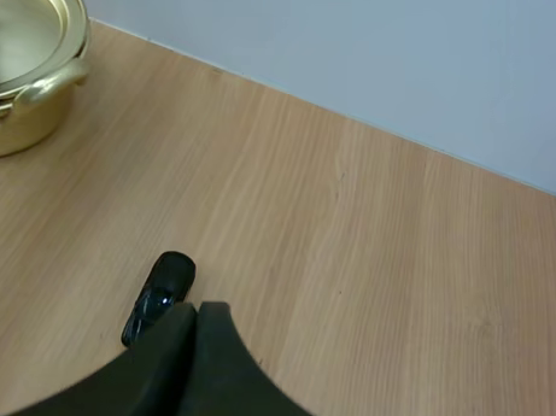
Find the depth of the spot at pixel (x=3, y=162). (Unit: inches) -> 13.0 in
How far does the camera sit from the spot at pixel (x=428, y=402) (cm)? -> 31.6 cm
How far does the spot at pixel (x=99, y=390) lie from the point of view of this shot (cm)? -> 6.8 cm
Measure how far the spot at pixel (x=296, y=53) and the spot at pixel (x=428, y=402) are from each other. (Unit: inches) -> 11.6 in
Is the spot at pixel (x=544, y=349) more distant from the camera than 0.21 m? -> Yes
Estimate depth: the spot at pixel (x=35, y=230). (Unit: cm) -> 31.0 cm
